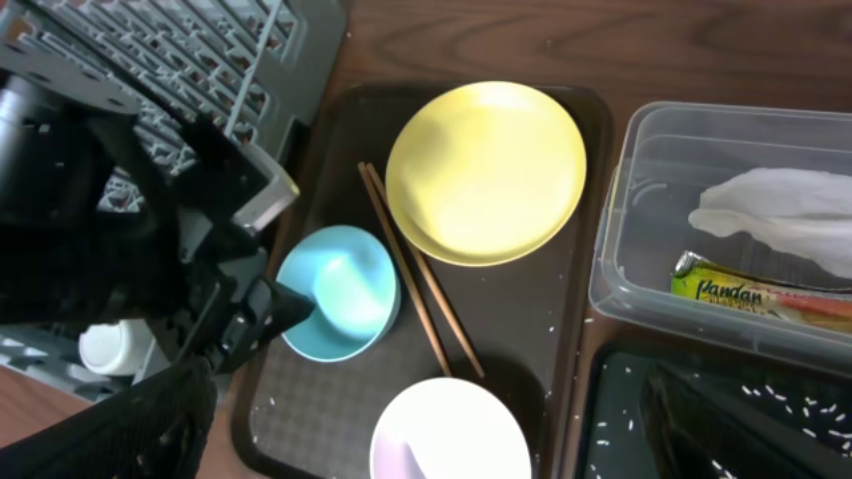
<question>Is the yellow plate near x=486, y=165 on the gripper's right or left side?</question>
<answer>Right, judging by the image.</answer>
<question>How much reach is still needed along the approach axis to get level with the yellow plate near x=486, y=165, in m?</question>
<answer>0.337 m in the pointing direction.</answer>
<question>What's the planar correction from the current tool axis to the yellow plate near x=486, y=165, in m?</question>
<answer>Go 0.060 m right and 0.039 m down.</answer>
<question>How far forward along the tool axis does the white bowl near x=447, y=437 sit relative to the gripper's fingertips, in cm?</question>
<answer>17.5 cm or so.</answer>
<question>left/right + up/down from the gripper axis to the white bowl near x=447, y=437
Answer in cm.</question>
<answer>Go 1.9 cm right and 21.7 cm down.</answer>
